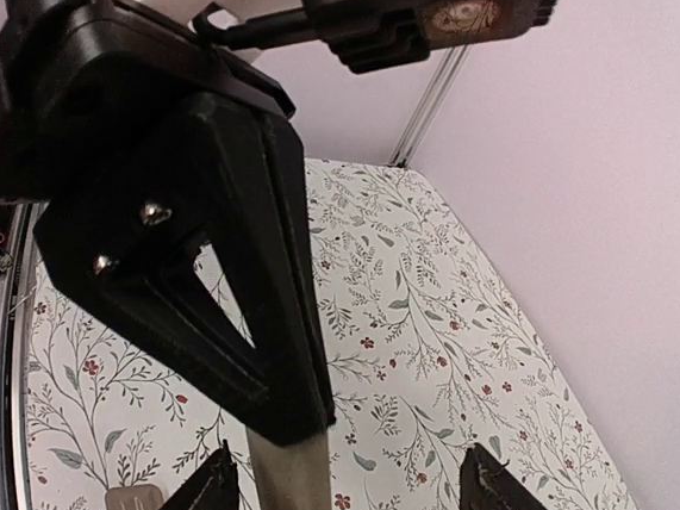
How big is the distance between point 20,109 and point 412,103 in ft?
2.78

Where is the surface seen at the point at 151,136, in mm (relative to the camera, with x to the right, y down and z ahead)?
(-35, -22, 68)

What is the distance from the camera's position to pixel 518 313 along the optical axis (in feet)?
2.09

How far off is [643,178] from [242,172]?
1.969ft

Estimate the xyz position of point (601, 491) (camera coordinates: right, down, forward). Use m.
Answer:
(0.370, 0.333, 0.423)

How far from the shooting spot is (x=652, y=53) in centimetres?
41.6

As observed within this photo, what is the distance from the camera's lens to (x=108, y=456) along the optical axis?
28.2cm

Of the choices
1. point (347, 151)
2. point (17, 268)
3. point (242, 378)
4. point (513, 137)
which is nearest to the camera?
point (242, 378)

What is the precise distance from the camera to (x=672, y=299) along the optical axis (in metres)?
0.43

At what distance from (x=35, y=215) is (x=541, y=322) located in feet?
2.56

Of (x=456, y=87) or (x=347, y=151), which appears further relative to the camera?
(x=347, y=151)

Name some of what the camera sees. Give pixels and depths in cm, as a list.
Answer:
- thin tan panel (293, 493): 9.8 cm

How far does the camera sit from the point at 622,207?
493mm

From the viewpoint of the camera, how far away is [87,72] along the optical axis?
45 mm

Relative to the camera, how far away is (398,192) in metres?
0.77

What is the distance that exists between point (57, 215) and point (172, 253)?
31mm

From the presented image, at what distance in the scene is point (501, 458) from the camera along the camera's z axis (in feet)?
1.38

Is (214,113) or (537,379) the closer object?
(214,113)
